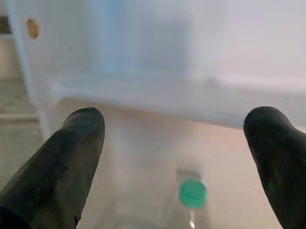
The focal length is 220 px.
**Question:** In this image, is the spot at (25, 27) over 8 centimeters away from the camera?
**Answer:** Yes.

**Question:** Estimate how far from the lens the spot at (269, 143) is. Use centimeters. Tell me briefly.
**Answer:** The range from the camera to the spot at (269, 143) is 7.8 centimeters.

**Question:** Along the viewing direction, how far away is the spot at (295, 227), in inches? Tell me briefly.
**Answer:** From where the picture was taken, the spot at (295, 227) is about 2.7 inches away.

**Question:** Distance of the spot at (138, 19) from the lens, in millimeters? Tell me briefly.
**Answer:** Seen from the camera, the spot at (138, 19) lies at a depth of 180 millimeters.

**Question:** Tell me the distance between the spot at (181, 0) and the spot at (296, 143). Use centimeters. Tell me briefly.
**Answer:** The Euclidean distance from the spot at (181, 0) to the spot at (296, 143) measures 13.3 centimeters.

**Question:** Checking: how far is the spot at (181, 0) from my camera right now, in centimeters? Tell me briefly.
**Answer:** Relative to the camera, the spot at (181, 0) sits at a depth of 16.1 centimeters.

